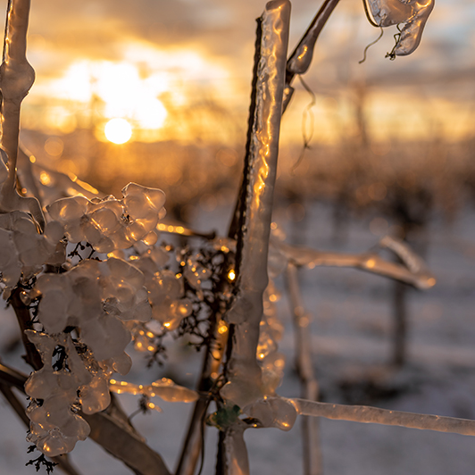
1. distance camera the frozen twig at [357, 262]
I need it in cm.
About 37.3cm.
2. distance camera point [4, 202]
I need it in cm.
About 20.0cm.
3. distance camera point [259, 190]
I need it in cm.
About 23.6cm.
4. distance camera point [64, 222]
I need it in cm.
About 18.9cm.
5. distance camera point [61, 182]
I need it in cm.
About 30.9cm.
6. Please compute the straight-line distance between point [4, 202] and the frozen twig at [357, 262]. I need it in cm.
The distance is about 24.6cm.
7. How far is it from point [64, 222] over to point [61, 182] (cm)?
12.3cm
